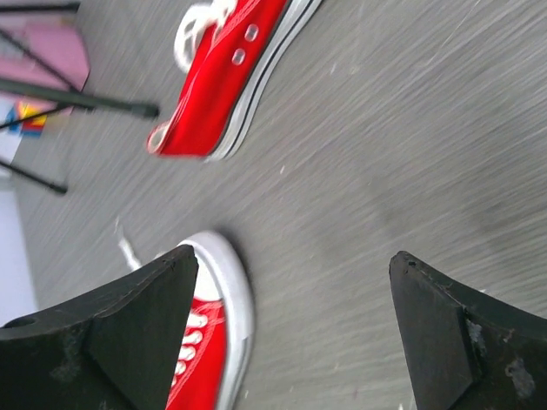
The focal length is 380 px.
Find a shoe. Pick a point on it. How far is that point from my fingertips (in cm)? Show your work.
Where the fingertips would meet: at (291, 253), depth: about 14.9 cm
Shoe: at (244, 30), depth: about 26.5 cm
Forward = object depth - fingertip depth = 26.5 - 14.9 = 11.6 cm
Right of the fingertips: about -3.6 cm
Down from the fingertips: about -14.4 cm
Distance = sqrt(forward^2 + right^2 + down^2) = sqrt(11.6^2 + (-3.6)^2 + (-14.4)^2) = 18.8 cm
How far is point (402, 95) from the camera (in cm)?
24.0
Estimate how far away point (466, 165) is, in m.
0.217
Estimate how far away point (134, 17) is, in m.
0.447
